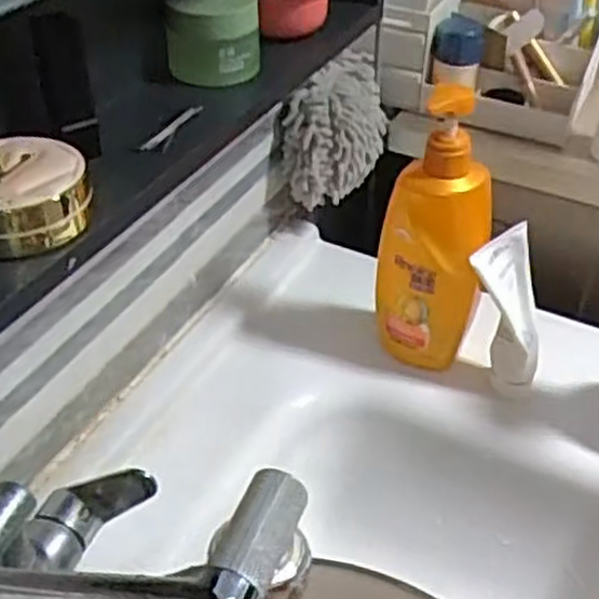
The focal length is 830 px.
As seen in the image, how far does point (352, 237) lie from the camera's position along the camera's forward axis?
1291 millimetres

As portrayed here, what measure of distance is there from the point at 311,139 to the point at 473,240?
0.203 meters

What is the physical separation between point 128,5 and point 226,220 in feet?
0.920

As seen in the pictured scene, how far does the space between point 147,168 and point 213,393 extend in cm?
30.3

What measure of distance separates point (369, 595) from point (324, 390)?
238 mm

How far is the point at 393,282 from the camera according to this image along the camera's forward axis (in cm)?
72.4

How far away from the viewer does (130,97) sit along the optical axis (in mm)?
563

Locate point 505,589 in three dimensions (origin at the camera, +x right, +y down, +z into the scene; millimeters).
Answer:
(180, 253, 725)

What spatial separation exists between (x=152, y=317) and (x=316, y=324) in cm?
18.6

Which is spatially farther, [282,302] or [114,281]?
[282,302]

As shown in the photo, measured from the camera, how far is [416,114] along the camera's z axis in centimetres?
89.5

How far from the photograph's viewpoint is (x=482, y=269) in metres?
0.691

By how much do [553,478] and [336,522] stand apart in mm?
200

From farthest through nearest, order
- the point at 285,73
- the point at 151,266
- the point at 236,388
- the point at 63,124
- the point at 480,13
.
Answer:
1. the point at 480,13
2. the point at 236,388
3. the point at 151,266
4. the point at 285,73
5. the point at 63,124

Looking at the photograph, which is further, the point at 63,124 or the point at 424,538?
the point at 424,538

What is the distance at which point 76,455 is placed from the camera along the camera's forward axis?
0.652 m

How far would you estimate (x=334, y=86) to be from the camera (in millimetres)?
800

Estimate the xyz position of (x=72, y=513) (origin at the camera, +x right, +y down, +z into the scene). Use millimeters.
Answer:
(-150, 141, 552)

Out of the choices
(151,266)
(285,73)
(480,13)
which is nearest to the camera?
(285,73)

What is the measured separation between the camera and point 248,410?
748mm

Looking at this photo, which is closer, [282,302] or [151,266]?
[151,266]

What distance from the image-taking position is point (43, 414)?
2.029ft

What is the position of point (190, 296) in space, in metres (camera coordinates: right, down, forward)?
(-0.101, -0.003, 0.766)
